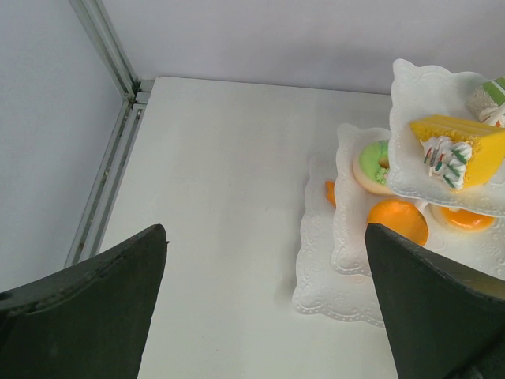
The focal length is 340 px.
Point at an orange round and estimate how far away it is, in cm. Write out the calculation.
Location: (394, 212)
Opposite edges: (374, 206), (428, 229)
Apparent size = √((428 - 374)² + (229 - 206)²) = 59 px
True size ≈ 5.8 cm
Distance from the camera = focal length × true size / apparent size = 340 × 5.8 / 59 = 33.4 cm
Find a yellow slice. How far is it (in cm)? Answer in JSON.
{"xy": [488, 138], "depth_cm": 22.8}
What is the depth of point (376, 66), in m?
0.583
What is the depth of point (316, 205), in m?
0.524
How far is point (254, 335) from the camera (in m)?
0.448
